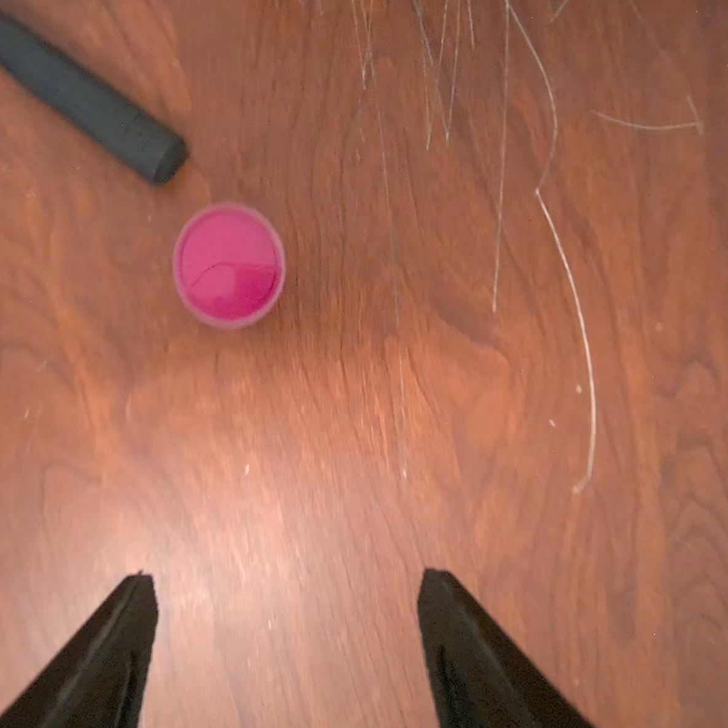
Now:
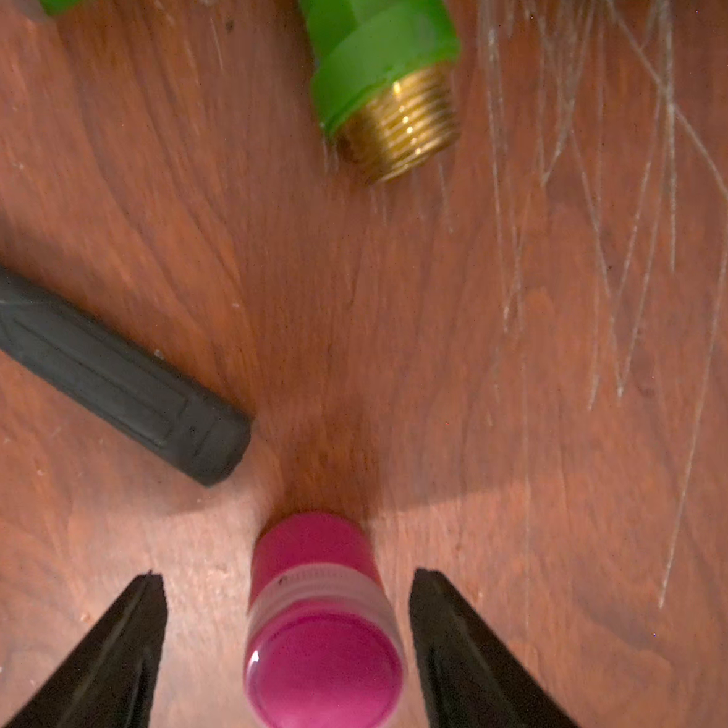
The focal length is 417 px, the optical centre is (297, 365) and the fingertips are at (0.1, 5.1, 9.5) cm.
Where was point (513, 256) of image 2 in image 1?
[365, 33]
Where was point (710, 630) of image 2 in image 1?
[532, 331]
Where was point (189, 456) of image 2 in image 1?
[135, 151]
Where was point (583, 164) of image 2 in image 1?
out of view
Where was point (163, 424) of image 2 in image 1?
[120, 129]
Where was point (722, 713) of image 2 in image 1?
[549, 403]
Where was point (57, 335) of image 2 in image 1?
[46, 62]
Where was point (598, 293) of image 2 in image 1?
[425, 61]
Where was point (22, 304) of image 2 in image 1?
[22, 39]
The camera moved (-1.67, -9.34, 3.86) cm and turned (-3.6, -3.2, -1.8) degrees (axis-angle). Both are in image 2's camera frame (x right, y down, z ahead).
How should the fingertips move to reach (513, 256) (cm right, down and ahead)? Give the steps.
Match in image 1: (365, 33)
Lens distortion: small, but non-square pixels can throw off triangulation
Depth by eye ≈ 10.0 cm
Right of the camera ≈ 5.2 cm
Down from the camera ≈ -2.4 cm
Offset = (right, down, depth) - fingertips = (5.2, -2.4, 10.0) - (0.1, 5.1, 9.5) = (5.1, -7.5, 0.5) cm
Between the fingers? no
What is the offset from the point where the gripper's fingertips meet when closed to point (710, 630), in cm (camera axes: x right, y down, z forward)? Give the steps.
Match in image 1: (532, 331)
Lens distortion: small
Without the rotation = (532, 331) rotated by (3.6, 3.2, 1.8) degrees = (567, 311)
Disparity in y = 311 - 630 = -319 px
Pixels from centre = 311 - 365 = -54 px
Depth = (focal length * move down - pixels from centre * move ahead) / disparity = (417 * (-9.34) - (-54) * 3.86) / (-319) = (-3894.78 - (-208.44)) / (-319) = -3686.34 / (-319) = 11.6 cm
Right of the camera ≈ 11.6 cm
Down from the camera ≈ 6.9 cm
Offset = (right, down, depth) - fingertips = (11.6, 6.9, 11.6) - (0.1, 5.1, 9.5) = (11.5, 1.8, 2.1) cm
Between the fingers? no
